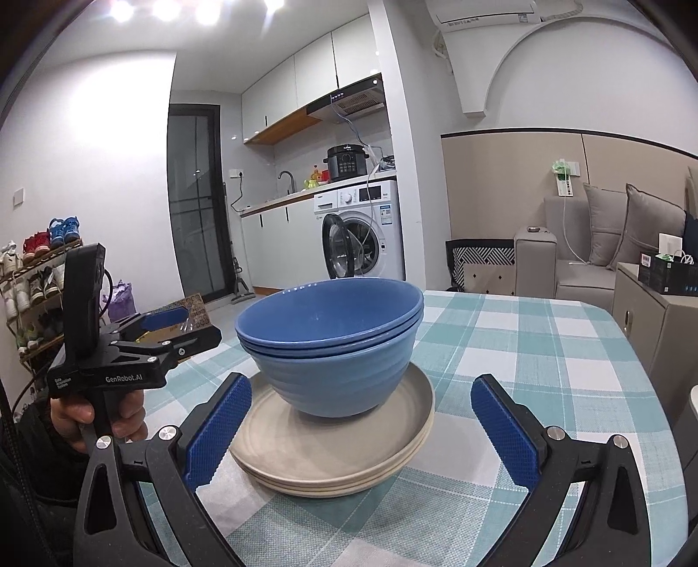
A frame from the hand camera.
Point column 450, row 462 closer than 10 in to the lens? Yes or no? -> Yes
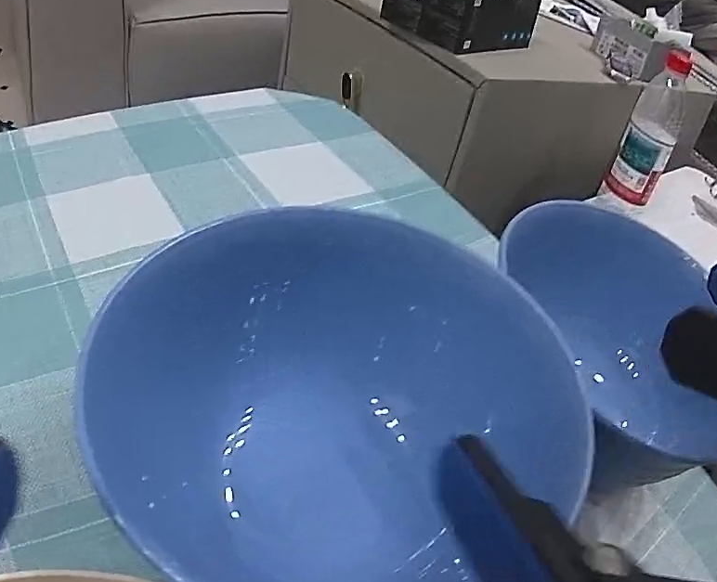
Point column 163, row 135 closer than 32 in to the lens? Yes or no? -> Yes
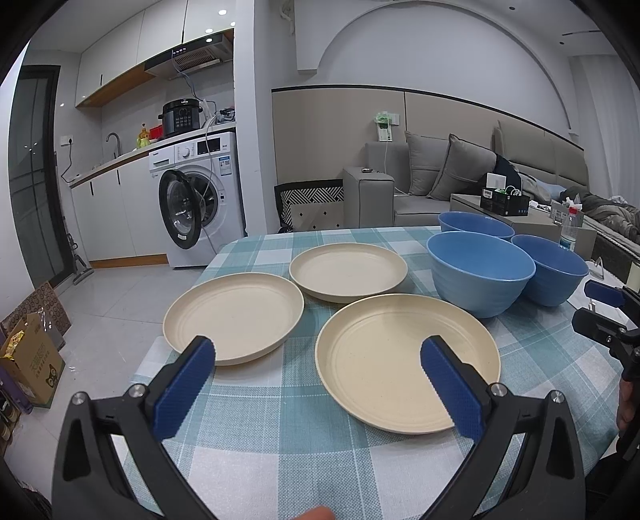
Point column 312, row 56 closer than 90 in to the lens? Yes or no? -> Yes
